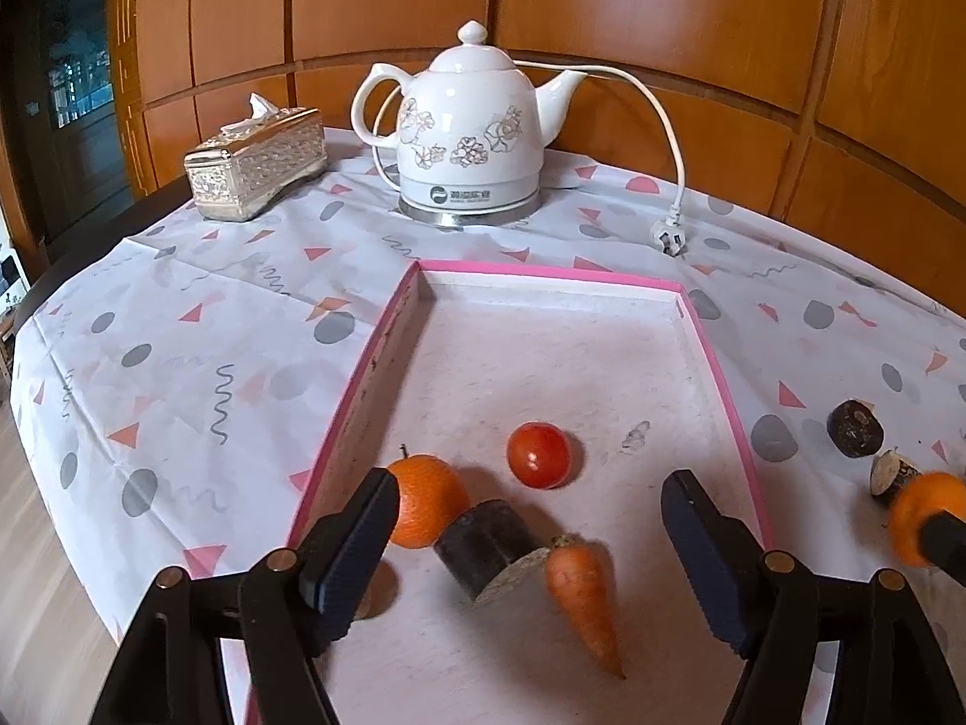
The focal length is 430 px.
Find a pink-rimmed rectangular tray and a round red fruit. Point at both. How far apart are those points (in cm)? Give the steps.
Pink-rimmed rectangular tray: pixel (437, 686), depth ≈ 12.0 cm
Round red fruit: pixel (538, 451), depth ≈ 17.8 cm
Offset across the image ≈ 9.0 cm
Depth offset = 17.8 - 12.0 = 5.8 cm
Total distance = sqrt(offset across the image^2 + depth offset^2) = sqrt(9.0^2 + 5.8^2) = 10.7 cm
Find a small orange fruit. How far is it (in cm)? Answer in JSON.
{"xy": [430, 488], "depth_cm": 14.6}
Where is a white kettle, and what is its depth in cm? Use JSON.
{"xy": [472, 135], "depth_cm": 33.2}
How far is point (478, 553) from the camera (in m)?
0.133
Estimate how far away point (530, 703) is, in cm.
11.8
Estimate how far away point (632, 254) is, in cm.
32.8
